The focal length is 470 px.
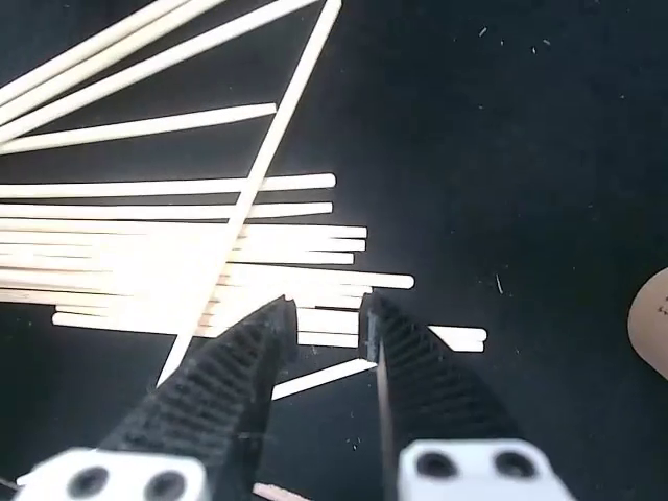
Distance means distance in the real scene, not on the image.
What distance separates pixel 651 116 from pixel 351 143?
0.12 meters

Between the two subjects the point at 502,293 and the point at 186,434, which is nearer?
the point at 186,434

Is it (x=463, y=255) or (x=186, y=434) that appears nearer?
(x=186, y=434)

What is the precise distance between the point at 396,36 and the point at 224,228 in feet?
0.35

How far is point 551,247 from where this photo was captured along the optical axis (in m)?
0.21

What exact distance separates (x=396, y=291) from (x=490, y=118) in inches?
3.28

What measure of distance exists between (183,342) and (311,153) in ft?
0.34

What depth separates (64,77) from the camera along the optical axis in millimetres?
190

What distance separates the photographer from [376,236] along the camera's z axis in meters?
0.21

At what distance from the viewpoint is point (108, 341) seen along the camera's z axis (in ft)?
0.71

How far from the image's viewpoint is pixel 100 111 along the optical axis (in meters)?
0.20

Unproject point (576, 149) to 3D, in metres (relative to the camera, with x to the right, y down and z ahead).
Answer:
(0.104, -0.039, 0.200)

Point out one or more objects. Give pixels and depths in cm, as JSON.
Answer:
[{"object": "cup", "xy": [654, 312], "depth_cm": 19.9}]

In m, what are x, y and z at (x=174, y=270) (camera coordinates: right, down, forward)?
(-0.067, 0.012, 0.209)

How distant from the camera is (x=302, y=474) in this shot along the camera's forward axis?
0.23 metres

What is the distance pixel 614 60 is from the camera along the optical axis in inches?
7.59

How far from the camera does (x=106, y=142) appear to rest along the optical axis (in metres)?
0.20
